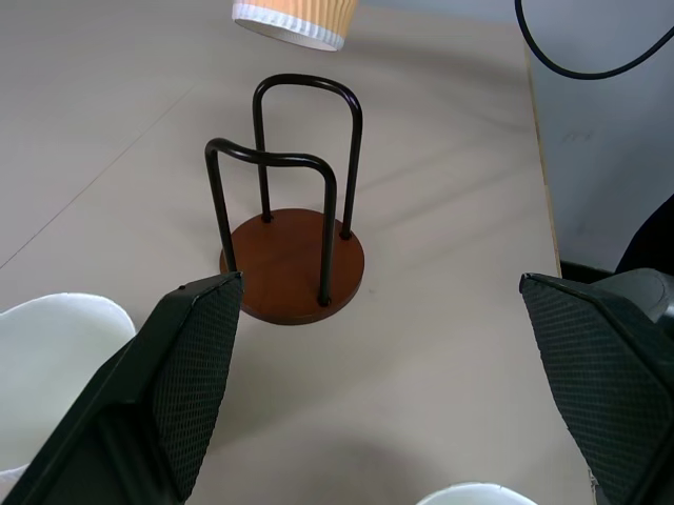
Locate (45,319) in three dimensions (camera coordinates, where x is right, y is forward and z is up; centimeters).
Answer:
(-13.7, 19.4, -3.1)

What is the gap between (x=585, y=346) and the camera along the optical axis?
3.08 inches

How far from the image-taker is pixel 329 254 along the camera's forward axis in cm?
24.2

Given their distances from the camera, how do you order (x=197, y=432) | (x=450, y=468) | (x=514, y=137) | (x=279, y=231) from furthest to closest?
(x=514, y=137), (x=279, y=231), (x=450, y=468), (x=197, y=432)

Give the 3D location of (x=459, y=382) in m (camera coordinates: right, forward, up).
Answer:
(0.079, 0.269, -0.083)

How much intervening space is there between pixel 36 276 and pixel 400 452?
0.937 ft

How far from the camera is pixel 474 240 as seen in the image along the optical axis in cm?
35.1

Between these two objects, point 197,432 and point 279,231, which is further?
point 279,231

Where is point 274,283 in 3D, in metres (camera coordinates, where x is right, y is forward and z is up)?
(-0.045, 0.298, -0.021)

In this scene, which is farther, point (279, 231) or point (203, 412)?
point (279, 231)

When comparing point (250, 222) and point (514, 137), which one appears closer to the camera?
point (250, 222)

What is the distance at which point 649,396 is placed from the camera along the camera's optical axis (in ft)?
0.203

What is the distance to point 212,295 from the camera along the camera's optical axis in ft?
0.271

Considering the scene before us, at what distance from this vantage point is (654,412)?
6.1 centimetres

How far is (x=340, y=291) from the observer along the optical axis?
0.297 metres

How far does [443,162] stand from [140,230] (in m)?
0.287

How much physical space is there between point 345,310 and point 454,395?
0.301 feet

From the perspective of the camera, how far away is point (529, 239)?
1.174 feet

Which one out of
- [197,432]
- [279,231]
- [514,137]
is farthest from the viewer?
[514,137]

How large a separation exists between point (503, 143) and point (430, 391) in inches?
11.88

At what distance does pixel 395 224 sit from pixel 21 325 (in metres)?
0.263

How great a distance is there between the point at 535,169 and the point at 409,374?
27.2cm

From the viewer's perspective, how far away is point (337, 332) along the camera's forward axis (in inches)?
11.39
